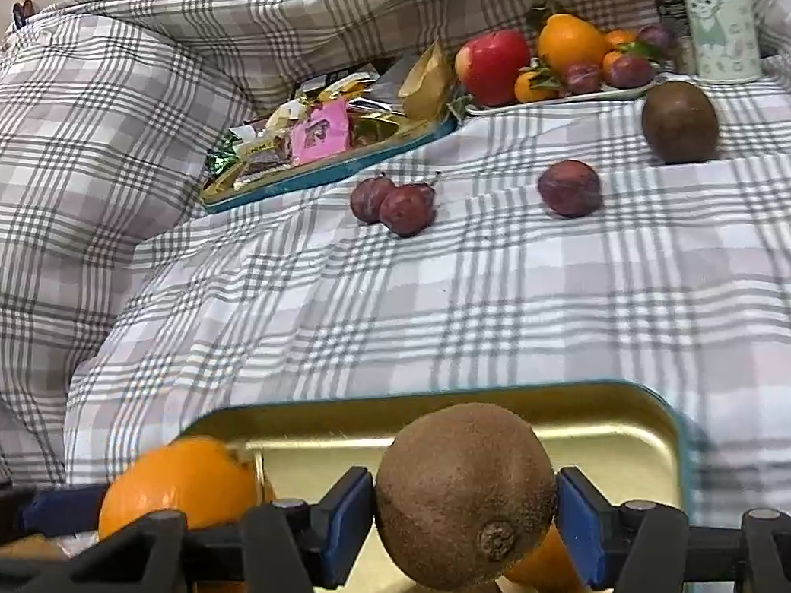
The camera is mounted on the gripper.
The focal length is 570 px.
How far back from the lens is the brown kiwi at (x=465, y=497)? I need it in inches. roughly 4.9 in
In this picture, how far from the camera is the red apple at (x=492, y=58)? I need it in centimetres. roughly 50.0 cm
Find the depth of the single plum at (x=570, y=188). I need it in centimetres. roughly 36.4 cm
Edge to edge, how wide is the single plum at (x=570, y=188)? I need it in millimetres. roughly 42 mm
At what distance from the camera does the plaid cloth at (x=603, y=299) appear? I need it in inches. roughly 12.7 in
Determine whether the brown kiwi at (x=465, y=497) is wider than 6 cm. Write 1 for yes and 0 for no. 0
